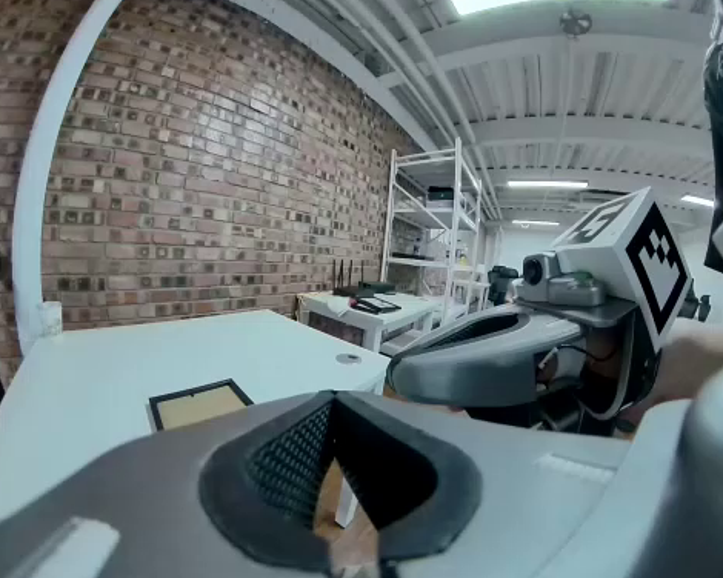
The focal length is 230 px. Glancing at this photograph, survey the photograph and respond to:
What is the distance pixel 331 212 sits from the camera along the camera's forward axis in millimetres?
1492

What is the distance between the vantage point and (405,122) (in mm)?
2190

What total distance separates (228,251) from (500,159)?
5.340 metres

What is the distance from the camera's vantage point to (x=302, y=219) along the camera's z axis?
1301mm

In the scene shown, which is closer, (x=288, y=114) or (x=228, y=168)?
(x=228, y=168)

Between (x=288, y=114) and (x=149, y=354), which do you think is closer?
(x=149, y=354)

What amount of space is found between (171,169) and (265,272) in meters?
0.660

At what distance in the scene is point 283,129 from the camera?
3.542 ft

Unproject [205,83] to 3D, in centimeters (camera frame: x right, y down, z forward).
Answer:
(-67.2, -92.3, 68.2)

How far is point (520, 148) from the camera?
11.440 ft

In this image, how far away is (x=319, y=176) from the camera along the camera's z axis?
135.3 cm

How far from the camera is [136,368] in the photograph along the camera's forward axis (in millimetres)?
327

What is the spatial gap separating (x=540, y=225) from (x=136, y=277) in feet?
22.401

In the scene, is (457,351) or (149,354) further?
(149,354)

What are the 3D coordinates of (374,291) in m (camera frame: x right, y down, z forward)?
(0.089, 0.016, 1.569)

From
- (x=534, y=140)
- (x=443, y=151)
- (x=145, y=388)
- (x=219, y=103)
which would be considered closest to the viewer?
(x=145, y=388)

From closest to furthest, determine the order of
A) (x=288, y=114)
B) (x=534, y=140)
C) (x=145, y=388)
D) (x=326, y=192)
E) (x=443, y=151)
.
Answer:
(x=145, y=388), (x=288, y=114), (x=326, y=192), (x=443, y=151), (x=534, y=140)

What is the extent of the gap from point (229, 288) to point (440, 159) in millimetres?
1894

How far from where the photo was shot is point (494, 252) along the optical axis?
18.370 feet

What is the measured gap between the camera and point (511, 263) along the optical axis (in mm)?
5396

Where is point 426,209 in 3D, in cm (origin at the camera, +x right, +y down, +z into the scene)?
(54.2, -64.4, 182.5)

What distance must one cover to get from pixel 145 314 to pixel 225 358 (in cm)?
59.9

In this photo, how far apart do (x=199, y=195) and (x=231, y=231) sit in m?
0.218
